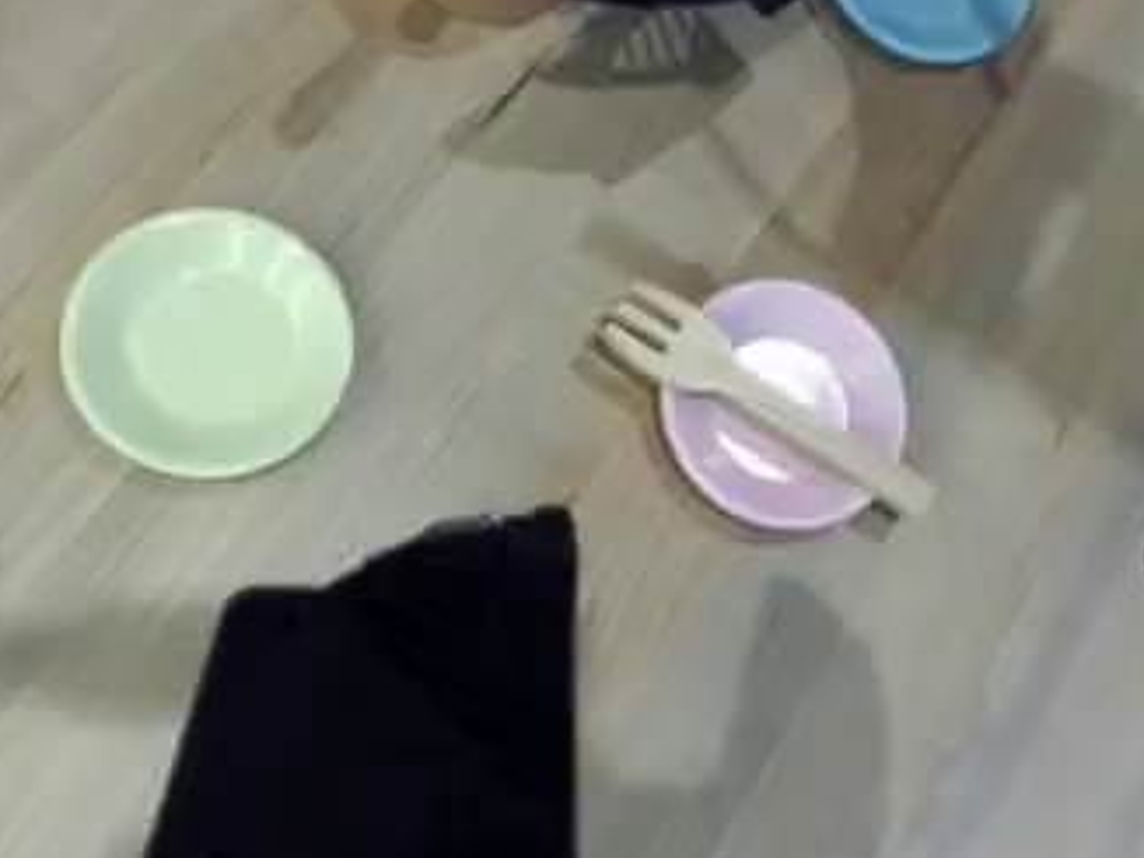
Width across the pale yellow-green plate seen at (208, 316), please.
I'd estimate 7.9 centimetres.

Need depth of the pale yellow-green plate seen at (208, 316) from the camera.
Roughly 36.6 centimetres from the viewpoint.

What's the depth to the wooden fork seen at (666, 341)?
It's 38.0 centimetres away.

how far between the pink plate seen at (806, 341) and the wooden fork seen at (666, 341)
It comes to 5.0 centimetres.

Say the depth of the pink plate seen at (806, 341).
Close to 40.1 centimetres.

